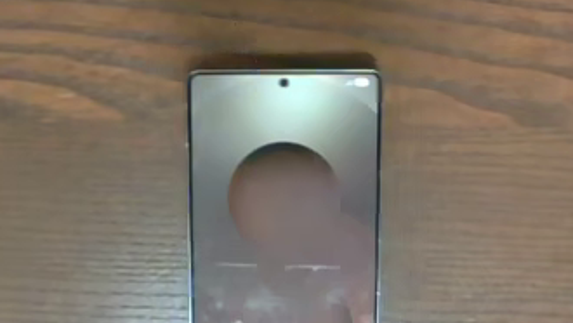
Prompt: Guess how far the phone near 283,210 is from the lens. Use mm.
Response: Roughly 228 mm.

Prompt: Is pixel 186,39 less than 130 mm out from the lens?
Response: no

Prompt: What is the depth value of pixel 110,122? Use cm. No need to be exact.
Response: Approximately 23 cm.

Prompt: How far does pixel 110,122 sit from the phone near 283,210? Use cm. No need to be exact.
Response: Best guess: 8 cm.

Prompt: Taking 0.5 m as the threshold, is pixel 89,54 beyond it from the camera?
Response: no

